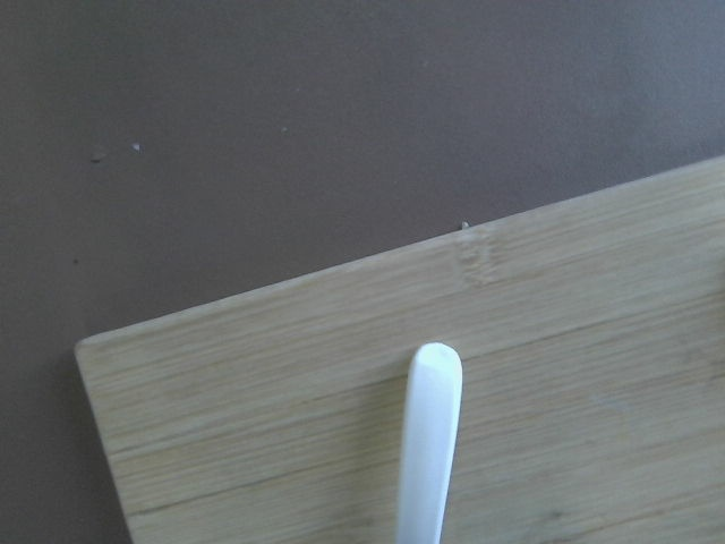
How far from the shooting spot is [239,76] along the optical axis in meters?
0.192

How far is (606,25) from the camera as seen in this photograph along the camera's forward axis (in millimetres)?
185

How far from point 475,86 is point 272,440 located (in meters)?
0.144

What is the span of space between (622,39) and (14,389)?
0.261m

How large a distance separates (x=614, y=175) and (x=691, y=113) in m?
0.034

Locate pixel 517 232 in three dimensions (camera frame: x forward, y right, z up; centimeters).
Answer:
(17.4, 5.1, 1.2)

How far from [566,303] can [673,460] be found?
0.208 feet

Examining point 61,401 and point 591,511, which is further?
point 61,401

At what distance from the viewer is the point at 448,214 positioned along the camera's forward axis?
191 millimetres

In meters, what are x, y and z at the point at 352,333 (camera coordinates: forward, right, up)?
(0.177, -0.004, -0.021)

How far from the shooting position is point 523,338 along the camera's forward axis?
0.572 feet

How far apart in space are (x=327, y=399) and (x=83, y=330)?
0.099 metres

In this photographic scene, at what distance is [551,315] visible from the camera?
174mm

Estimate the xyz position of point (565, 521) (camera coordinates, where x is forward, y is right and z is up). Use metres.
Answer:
(0.176, 0.068, -0.085)

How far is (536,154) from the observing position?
188 millimetres

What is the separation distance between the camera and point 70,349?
0.200 meters

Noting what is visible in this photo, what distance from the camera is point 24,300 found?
0.656ft

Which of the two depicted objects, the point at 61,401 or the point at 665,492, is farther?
the point at 61,401

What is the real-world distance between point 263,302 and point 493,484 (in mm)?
99

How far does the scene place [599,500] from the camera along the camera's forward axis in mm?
175
